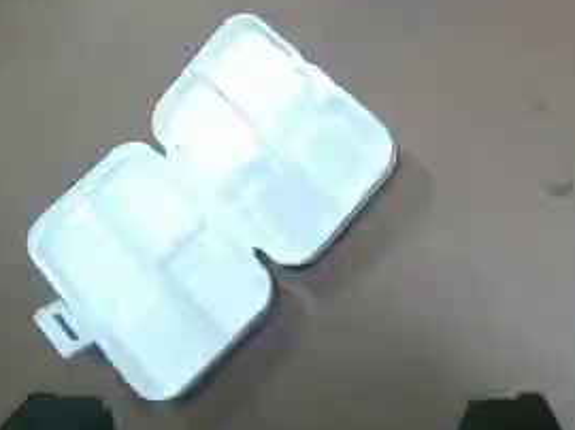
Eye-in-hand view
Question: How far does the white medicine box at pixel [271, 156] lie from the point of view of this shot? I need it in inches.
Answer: It's about 14 in away.

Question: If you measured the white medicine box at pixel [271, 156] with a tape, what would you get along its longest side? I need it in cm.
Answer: Best guess, 16 cm.

